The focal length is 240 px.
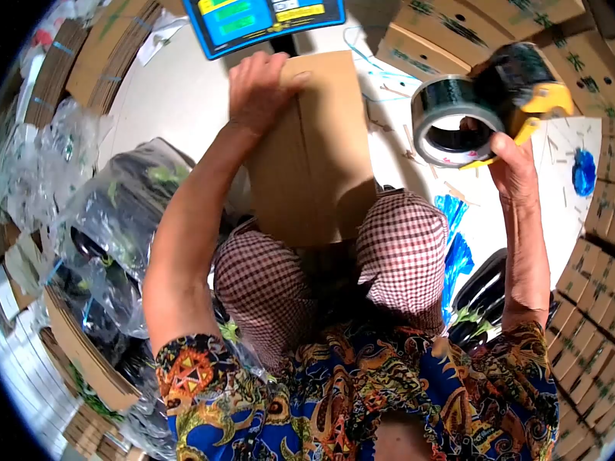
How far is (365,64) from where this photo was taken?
21.03 inches

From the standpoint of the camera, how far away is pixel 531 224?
185mm

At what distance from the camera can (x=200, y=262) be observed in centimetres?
23.5

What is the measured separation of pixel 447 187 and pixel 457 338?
1.773 ft

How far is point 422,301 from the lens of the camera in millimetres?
258

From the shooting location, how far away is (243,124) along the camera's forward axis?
27.3cm

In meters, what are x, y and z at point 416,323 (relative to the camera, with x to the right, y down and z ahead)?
(0.154, 0.134, 0.295)

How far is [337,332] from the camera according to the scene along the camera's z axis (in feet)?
1.059

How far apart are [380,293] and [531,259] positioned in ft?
0.704

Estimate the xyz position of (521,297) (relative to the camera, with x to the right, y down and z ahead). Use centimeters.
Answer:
(30.4, 9.8, 22.2)

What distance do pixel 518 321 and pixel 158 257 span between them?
455 millimetres

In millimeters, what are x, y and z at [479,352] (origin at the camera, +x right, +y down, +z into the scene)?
(222, 163, 217)

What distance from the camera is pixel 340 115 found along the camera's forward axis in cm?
30.2

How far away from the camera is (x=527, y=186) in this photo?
160mm

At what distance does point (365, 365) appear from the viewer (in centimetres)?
23.9

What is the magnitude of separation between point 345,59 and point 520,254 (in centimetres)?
37.2
